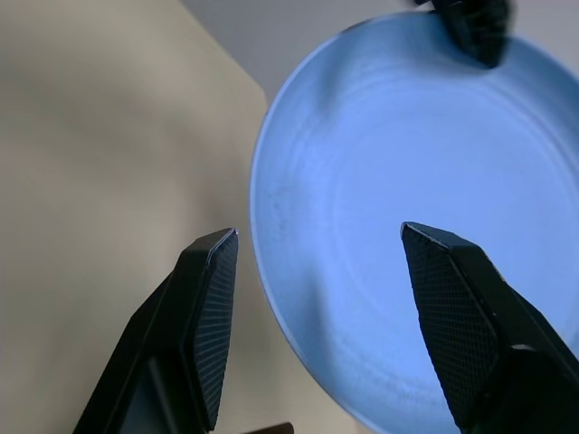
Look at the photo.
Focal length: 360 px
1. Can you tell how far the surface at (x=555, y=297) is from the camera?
161 mm
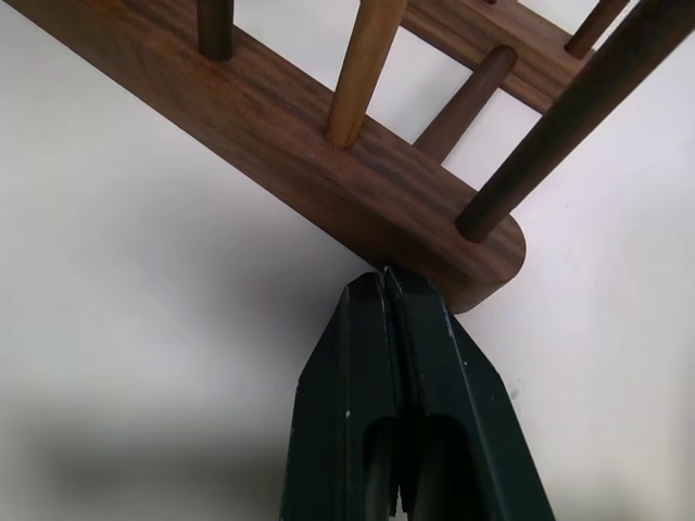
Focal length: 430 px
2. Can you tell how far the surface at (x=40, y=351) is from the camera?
85 mm
